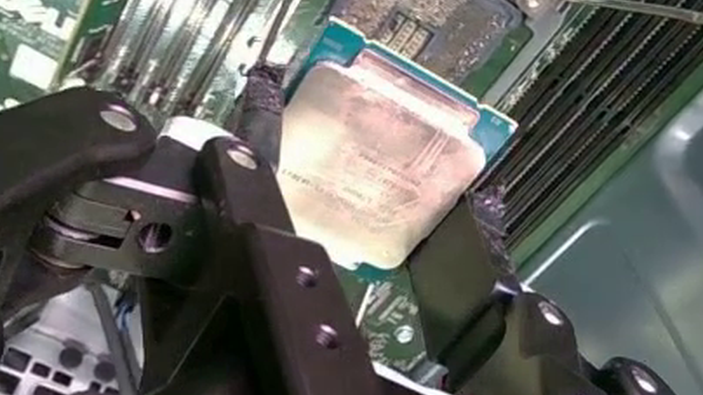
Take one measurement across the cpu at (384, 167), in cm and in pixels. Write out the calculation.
Actual size ≈ 4.2 cm
Opposite edges: (283, 106), (450, 206)
Size in the image = √((450 − 283)² + (206 − 106)²) = 195 px
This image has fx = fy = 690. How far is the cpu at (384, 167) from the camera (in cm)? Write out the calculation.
Distance from the camera = focal length × actual size / size in the image = 690 × 4.2 / 195 = 14.9 cm
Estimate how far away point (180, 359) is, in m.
0.094
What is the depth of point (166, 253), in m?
0.106
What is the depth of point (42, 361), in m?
0.310
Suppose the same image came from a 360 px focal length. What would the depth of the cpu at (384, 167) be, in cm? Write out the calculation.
Distance from the camera = focal length × actual size / size in the image = 360 × 4.2 / 195 = 7.8 cm
